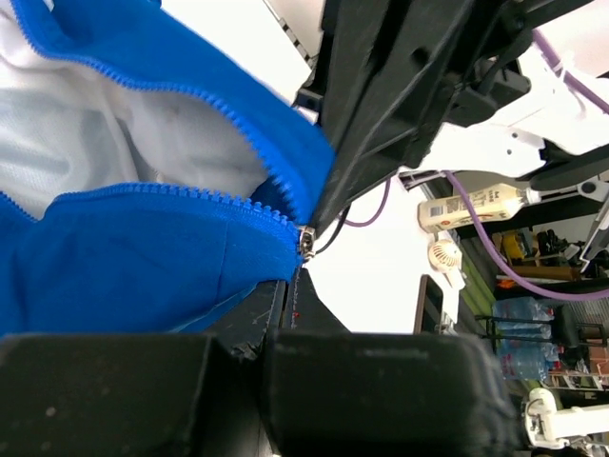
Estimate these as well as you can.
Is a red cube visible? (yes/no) no
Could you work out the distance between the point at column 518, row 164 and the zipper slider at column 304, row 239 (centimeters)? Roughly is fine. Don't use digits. thirty-nine centimetres
